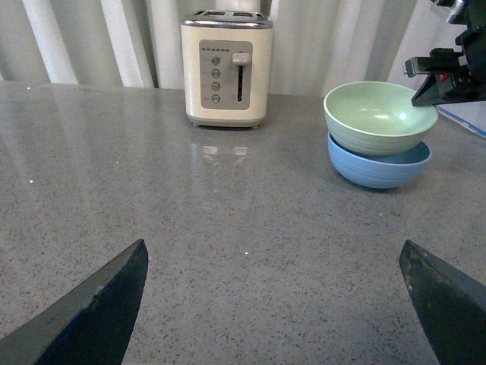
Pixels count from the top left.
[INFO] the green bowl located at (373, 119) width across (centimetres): 13.7
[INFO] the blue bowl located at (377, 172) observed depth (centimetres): 36.2
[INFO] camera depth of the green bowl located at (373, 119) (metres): 0.453
